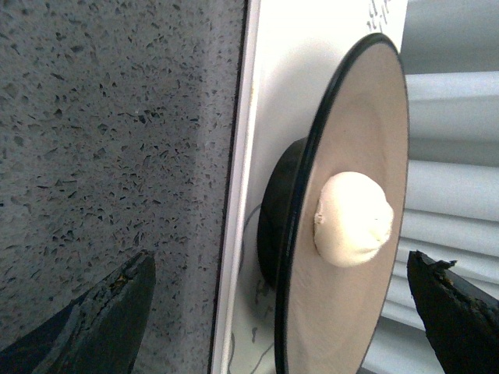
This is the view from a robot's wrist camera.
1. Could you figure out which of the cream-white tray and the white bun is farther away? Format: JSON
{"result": "cream-white tray"}
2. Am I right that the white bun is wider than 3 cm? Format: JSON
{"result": true}
